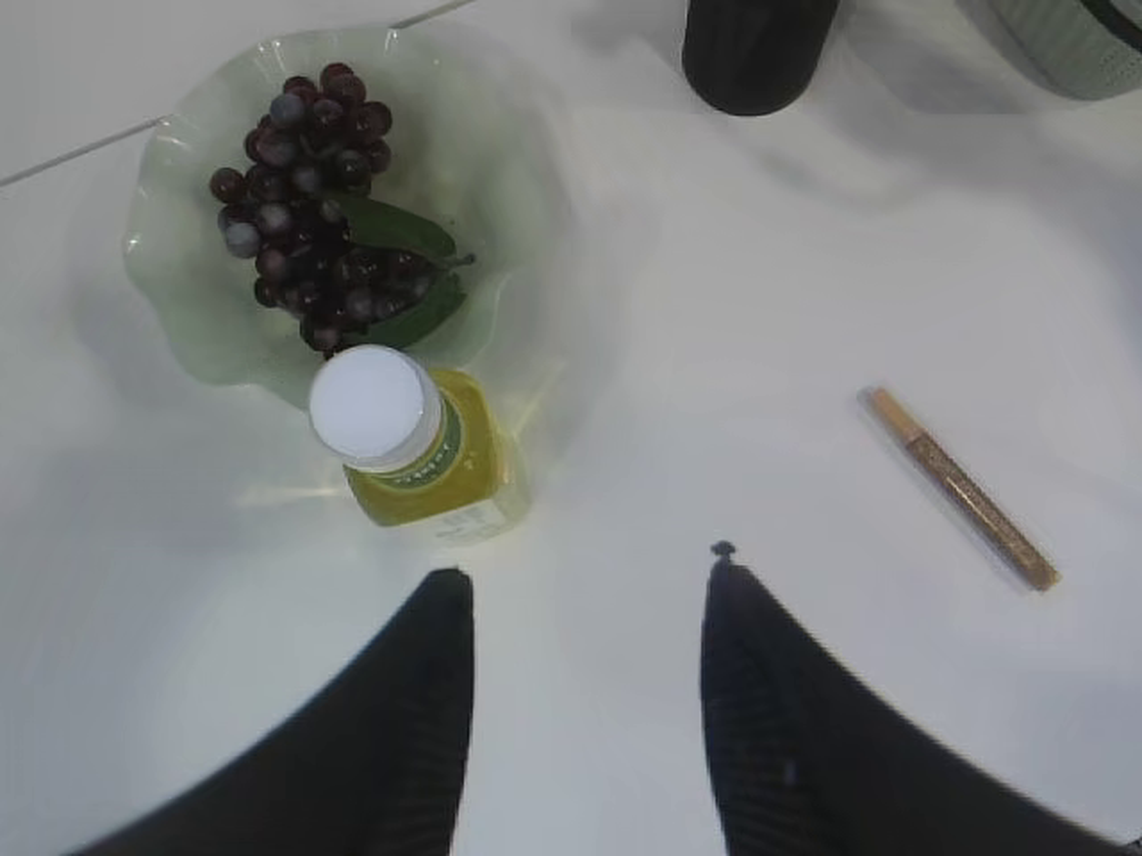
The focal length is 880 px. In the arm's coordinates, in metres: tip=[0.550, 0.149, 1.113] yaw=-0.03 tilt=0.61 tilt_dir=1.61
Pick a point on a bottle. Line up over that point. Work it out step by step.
Bottle: pixel (418, 441)
Going straight down, the gripper lands at: (609, 619)
Error right in the image ≈ -0.062 m
Error up in the image ≈ 0.057 m
Image right, in the arm's axes = (cos(yaw), sin(yaw)) = (cos(-0.03), sin(-0.03)) = (1.000, -0.030)
Image up, in the arm's axes = (-sin(yaw), cos(yaw)) = (0.030, 1.000)
Move = error right * image right + error up * image up = -0.062 * (1.000, -0.030) + 0.057 * (0.030, 1.000) = (-0.060, 0.059) m
New position = tip + move = (0.550, 0.149) + (-0.060, 0.059) = (0.490, 0.208) m
Length of the move = sqrt((-0.060)^2 + 0.059^2) = 0.084 m
Lined up to begin with (within 0.02 m)? 0.084 >= 0.02, so no
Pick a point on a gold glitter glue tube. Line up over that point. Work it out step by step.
Gold glitter glue tube: pixel (985, 516)
Going straight down, the gripper lands at: (609, 619)
Error right in the image ≈ 0.193 m
Error up in the image ≈ 0.055 m
Image right, in the arm's axes = (cos(yaw), sin(yaw)) = (cos(-0.03), sin(-0.03)) = (1.000, -0.030)
Image up, in the arm's axes = (-sin(yaw), cos(yaw)) = (0.030, 1.000)
Move = error right * image right + error up * image up = 0.193 * (1.000, -0.030) + 0.055 * (0.030, 1.000) = (0.195, 0.049) m
New position = tip + move = (0.550, 0.149) + (0.195, 0.049) = (0.745, 0.198) m
Length of the move = sqrt(0.195^2 + 0.049^2) = 0.201 m
Lined up to begin with (within 0.02 m)? 0.201 >= 0.02, so no
